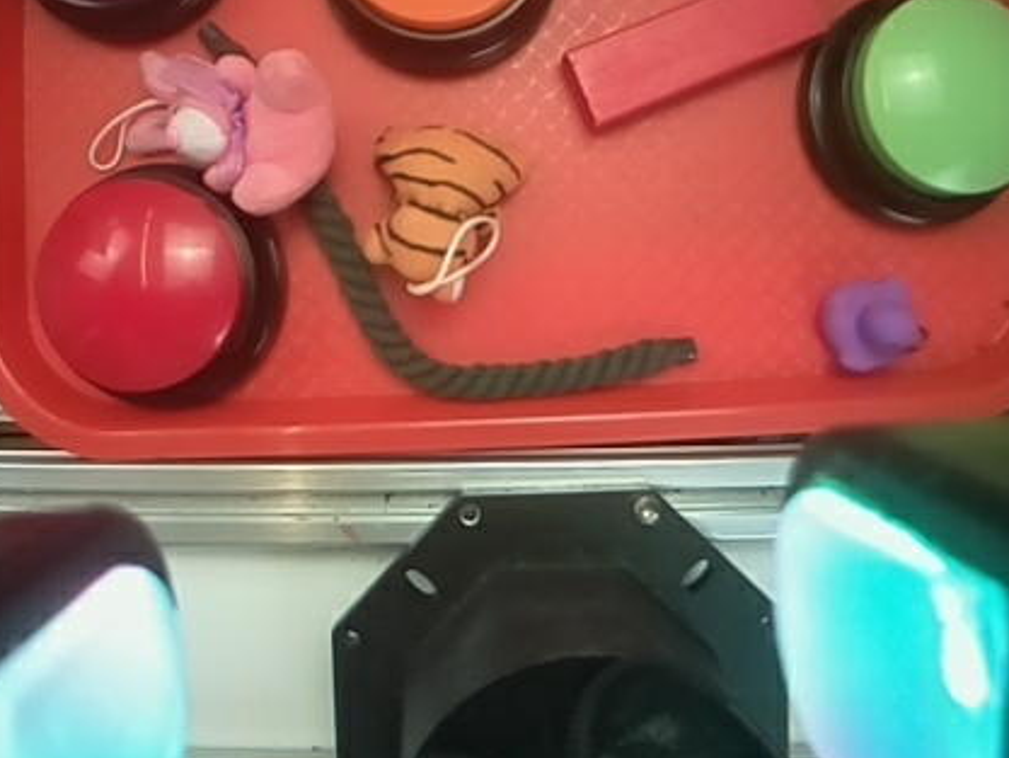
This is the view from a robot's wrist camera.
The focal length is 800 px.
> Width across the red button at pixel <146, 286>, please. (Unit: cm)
approx. 7.0 centimetres
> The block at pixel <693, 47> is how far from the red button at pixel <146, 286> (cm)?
approx. 20.5 centimetres
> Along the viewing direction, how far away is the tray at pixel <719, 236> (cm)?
approx. 29.4 centimetres
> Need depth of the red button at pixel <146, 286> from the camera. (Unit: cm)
approx. 25.3 centimetres
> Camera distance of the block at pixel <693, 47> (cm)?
approx. 28.5 centimetres
